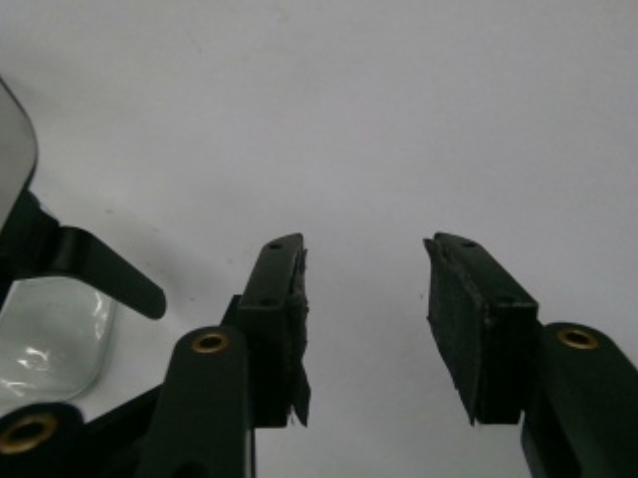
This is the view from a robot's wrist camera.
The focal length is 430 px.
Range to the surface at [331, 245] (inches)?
9.0 inches
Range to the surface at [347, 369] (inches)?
7.6 inches
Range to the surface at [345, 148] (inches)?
10.4 inches
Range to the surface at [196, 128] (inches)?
11.5 inches
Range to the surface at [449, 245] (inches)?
3.7 inches
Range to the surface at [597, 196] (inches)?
8.8 inches
